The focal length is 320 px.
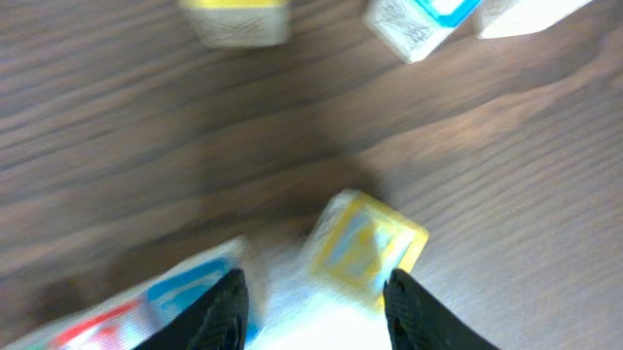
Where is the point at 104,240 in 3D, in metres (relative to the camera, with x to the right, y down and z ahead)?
(-0.083, 0.026, 0.125)

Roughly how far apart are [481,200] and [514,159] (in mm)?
24

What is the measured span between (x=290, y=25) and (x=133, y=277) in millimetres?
121

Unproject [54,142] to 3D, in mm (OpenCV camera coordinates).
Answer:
(-103, -13, 125)

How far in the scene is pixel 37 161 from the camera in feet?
0.407

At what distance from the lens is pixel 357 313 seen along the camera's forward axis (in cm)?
13.1

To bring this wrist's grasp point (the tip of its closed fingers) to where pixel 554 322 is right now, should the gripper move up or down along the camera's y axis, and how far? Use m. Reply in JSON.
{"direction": "down", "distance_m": 0.030}

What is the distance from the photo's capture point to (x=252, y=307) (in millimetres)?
125

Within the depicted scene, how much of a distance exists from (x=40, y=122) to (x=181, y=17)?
0.070 meters

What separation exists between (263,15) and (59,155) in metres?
0.098

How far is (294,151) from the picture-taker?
0.131 metres

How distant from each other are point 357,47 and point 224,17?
0.184 feet

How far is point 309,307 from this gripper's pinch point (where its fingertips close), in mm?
40

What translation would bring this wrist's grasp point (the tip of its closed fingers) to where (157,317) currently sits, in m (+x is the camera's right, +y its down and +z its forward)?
(-0.047, 0.010, 0.000)

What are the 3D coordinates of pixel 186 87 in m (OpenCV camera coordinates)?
(-0.052, -0.036, 0.129)

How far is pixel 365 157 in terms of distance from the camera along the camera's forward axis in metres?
0.133

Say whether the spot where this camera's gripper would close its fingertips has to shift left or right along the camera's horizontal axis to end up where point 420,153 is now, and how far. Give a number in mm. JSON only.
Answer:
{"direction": "right", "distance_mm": 46}

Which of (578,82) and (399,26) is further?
(578,82)

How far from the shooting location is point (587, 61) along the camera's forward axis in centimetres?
14.1

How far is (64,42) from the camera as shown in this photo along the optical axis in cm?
12.6

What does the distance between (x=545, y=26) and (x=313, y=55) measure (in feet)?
0.333

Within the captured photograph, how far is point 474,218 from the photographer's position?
0.135 m

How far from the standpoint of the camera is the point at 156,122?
127 mm
